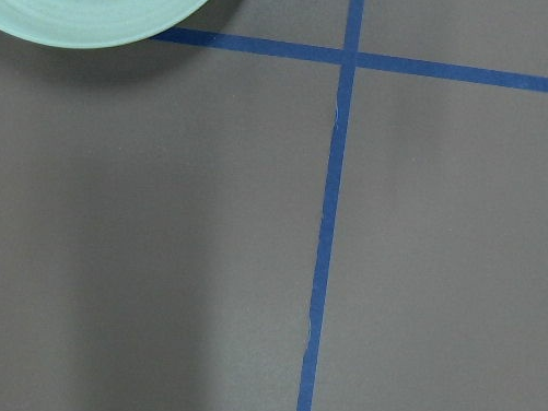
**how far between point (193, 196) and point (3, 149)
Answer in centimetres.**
13

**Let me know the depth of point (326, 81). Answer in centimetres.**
36

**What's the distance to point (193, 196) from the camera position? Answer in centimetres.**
36

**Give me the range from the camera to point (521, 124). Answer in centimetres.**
36

